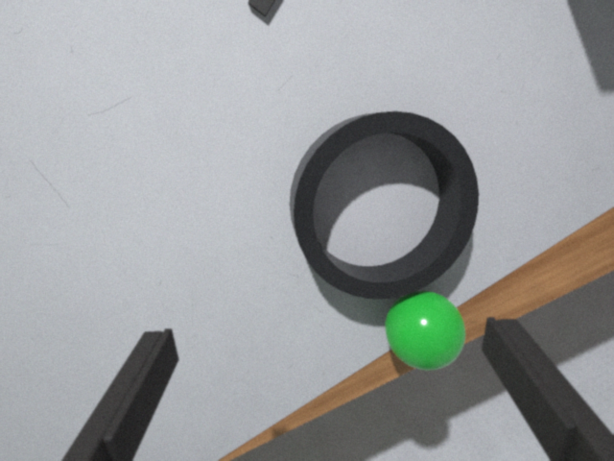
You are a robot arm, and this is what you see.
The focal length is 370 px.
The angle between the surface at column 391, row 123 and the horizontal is 0°.
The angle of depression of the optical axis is 73°.
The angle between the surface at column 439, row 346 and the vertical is 82°.
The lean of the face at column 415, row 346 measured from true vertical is 54°.
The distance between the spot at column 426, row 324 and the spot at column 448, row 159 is 8.3 cm.
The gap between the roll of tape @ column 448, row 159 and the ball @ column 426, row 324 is 0.5 cm.
